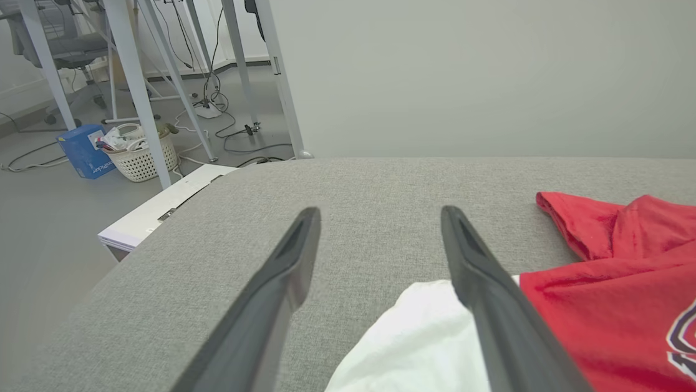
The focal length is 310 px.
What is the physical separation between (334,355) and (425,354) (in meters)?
0.058

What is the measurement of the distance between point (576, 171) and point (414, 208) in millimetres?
200

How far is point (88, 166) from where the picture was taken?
1.337 metres

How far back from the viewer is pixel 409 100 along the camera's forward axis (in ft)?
1.939

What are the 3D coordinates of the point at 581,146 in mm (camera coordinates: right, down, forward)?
(443, -95, 539)

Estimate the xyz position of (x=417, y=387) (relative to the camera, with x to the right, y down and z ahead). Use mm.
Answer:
(40, 110, 170)

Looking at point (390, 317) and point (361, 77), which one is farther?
point (361, 77)

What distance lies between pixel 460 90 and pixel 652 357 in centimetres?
49.9

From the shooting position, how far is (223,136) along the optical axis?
1.594 meters

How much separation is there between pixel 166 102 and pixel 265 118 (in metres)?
1.117

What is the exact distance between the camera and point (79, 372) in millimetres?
220

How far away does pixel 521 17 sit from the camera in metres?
0.459

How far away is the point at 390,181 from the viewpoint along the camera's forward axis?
358mm

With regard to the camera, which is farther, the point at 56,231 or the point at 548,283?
the point at 56,231

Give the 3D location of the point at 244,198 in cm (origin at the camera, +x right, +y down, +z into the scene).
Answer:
(-12.6, 0.3, 38.0)

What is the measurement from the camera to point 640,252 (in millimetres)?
189

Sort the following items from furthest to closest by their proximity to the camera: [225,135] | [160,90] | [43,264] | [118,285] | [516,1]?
1. [160,90]
2. [225,135]
3. [43,264]
4. [516,1]
5. [118,285]

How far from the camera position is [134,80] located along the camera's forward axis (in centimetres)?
89.2

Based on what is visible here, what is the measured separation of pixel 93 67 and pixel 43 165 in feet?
3.080

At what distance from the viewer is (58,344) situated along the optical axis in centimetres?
24.8

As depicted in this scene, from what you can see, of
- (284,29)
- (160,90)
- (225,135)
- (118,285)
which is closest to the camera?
(118,285)

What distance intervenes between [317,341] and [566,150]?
1.944 ft

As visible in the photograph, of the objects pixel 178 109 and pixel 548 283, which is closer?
pixel 548 283
